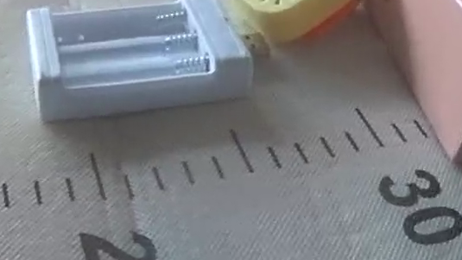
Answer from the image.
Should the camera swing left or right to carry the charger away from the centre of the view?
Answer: right
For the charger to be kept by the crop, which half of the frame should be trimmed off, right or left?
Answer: right
